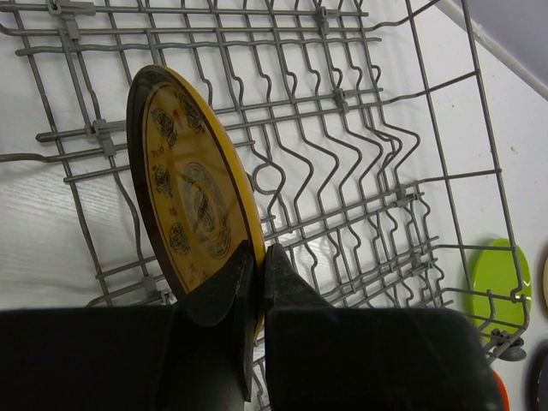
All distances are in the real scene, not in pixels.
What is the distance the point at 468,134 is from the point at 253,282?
46.2cm

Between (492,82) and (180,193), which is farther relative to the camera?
(492,82)

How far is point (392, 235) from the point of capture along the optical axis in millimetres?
378

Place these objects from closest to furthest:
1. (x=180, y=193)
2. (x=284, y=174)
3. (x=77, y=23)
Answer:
(x=180, y=193), (x=77, y=23), (x=284, y=174)

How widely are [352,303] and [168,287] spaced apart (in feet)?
0.620

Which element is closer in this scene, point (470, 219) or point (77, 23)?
point (77, 23)

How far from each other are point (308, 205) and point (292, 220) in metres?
0.024

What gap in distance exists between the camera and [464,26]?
1.583 ft

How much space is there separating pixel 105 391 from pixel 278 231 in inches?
10.94

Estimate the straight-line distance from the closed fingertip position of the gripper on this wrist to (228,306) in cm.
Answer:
7.2

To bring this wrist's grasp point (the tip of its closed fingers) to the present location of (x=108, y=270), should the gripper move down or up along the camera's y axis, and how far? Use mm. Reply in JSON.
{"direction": "down", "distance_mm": 27}

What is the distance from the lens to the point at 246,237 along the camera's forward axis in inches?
5.93

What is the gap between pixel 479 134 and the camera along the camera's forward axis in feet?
1.570

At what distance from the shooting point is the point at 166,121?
0.601ft

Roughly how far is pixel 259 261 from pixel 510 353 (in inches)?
13.54

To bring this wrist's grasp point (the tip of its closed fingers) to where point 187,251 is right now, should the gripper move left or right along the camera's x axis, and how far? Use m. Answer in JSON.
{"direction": "left", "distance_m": 0.050}

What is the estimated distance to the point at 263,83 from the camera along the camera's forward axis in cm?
30.8

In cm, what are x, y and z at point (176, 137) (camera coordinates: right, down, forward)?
(-5.5, -4.0, 18.3)

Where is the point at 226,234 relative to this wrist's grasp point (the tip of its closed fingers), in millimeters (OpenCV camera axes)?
(-19, -4, 20)

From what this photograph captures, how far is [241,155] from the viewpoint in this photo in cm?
29.5

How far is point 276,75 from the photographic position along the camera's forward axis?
1.034 ft

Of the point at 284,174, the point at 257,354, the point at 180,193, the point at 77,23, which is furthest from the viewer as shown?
the point at 284,174

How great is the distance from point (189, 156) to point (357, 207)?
0.224 m

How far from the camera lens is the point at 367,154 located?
36.8cm

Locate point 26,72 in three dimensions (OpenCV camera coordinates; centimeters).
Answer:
(-16.5, -9.2, 22.0)

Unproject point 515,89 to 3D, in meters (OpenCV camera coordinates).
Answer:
(0.385, -0.195, 0.535)

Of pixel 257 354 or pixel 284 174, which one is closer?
pixel 257 354
